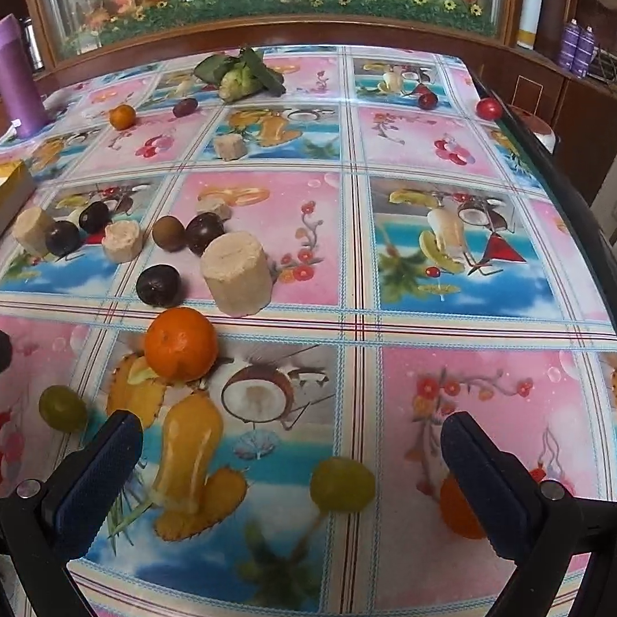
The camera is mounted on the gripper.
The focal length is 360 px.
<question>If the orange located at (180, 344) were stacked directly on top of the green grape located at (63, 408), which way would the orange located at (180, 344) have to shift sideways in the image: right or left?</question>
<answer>Left.</answer>
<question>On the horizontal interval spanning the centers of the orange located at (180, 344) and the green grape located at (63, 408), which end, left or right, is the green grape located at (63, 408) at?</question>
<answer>Left.</answer>
